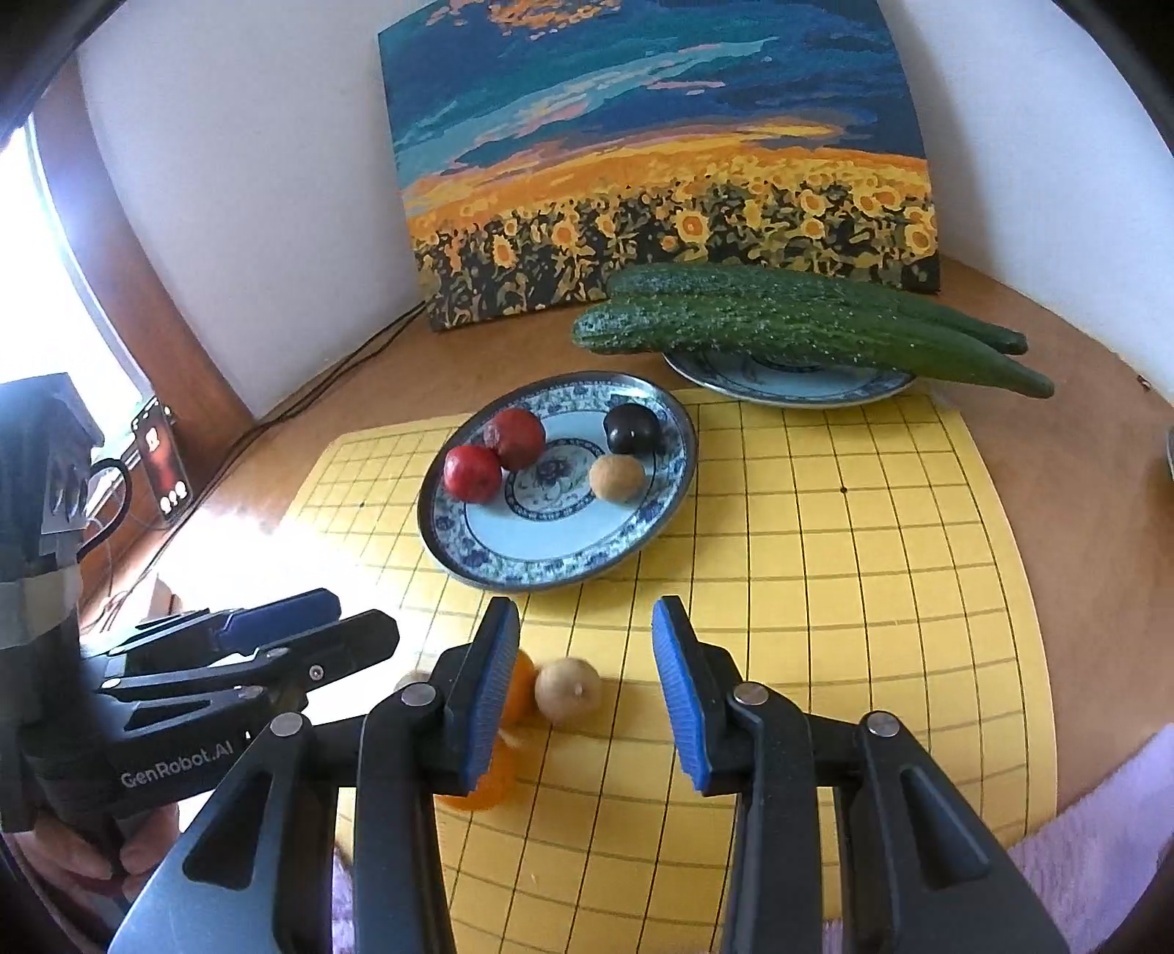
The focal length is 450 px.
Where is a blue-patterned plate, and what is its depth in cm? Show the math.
Pixel: (548, 531)
Edges: (426, 546), (687, 415)
Span in pixels = sqrt((687 - 426)^2 + (546 - 415)^2) = 292 px
Real span: about 14.7 cm
Distance = focal length * real span / span in pixels = 450 * 14.7 / 292 = 22.7 cm
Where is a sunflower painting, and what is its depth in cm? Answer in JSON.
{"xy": [569, 140], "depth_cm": 30.0}
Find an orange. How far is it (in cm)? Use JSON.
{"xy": [495, 783], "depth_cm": 12.5}
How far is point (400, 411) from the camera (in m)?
0.351
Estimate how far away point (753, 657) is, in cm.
15.2
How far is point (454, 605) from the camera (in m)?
0.203
